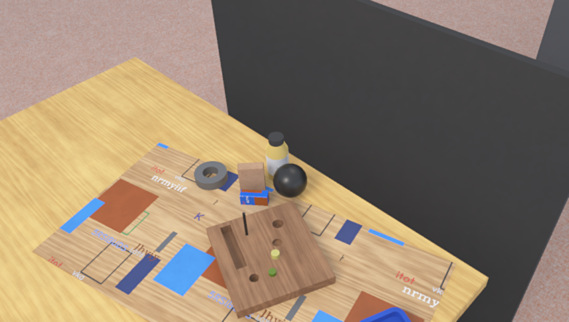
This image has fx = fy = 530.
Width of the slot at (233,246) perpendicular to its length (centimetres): 2.0
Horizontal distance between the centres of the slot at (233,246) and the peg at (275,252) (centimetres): 7.8
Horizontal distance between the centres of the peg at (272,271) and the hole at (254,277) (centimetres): 3.1
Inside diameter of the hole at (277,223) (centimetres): 2.0
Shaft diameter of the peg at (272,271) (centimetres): 1.3
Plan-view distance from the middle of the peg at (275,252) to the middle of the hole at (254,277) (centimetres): 5.6
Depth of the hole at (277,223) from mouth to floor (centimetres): 1.4
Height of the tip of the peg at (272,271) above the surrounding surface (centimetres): 0.7
